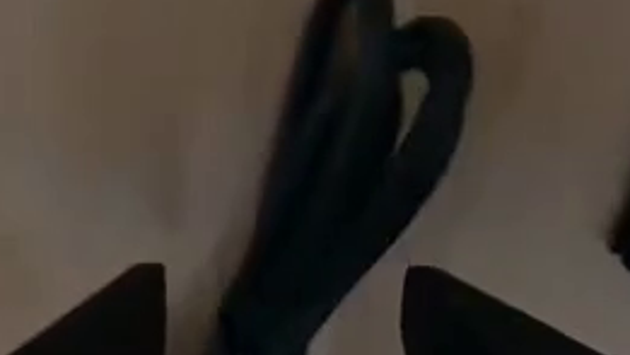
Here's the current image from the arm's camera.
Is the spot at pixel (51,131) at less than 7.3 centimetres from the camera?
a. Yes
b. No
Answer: b
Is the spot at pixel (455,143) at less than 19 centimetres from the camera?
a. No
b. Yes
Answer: b
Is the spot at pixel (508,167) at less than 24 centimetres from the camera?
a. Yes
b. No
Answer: a
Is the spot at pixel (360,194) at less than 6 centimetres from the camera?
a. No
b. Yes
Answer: a
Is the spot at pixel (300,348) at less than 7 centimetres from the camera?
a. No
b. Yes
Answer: a
